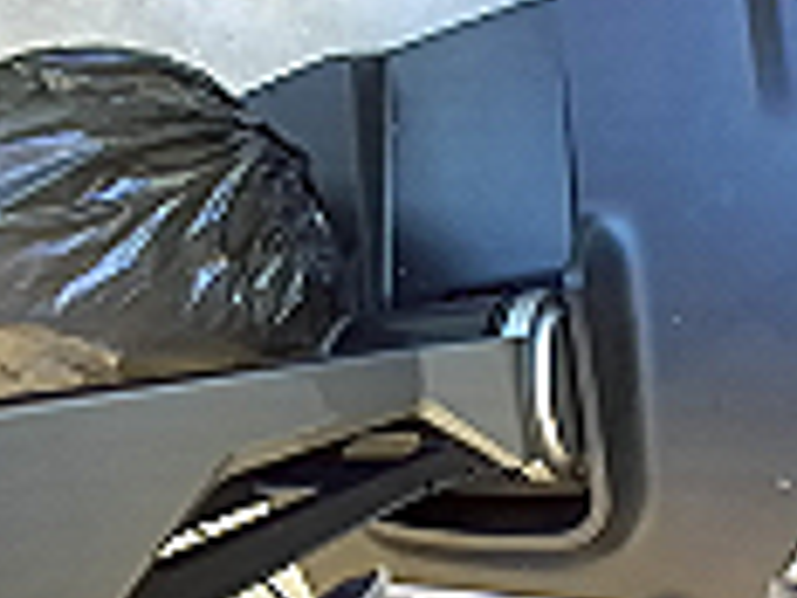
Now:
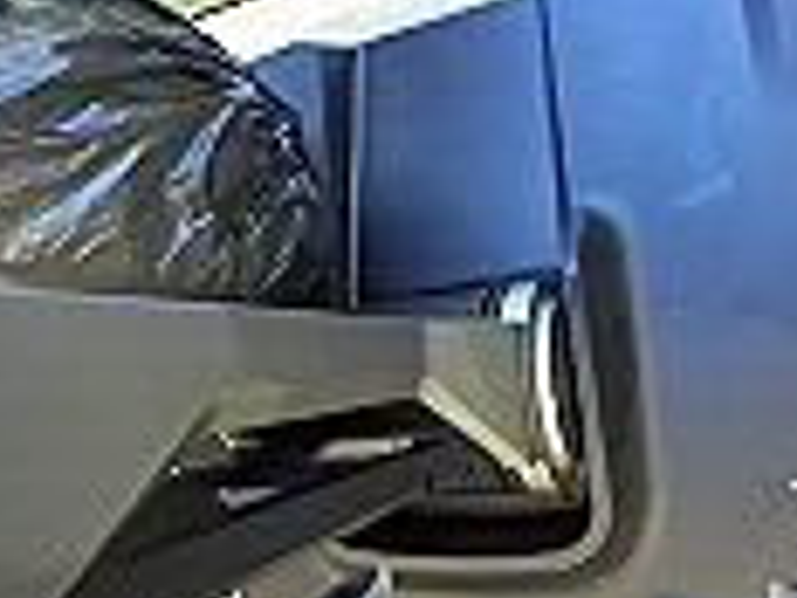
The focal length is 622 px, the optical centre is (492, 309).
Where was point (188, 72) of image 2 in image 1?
moved
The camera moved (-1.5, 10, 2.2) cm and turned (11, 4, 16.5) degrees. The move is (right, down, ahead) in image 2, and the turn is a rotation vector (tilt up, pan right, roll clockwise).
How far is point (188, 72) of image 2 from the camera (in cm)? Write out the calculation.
In image 1: it moved, so can't triangulate
Depth ≈ 28.9 cm
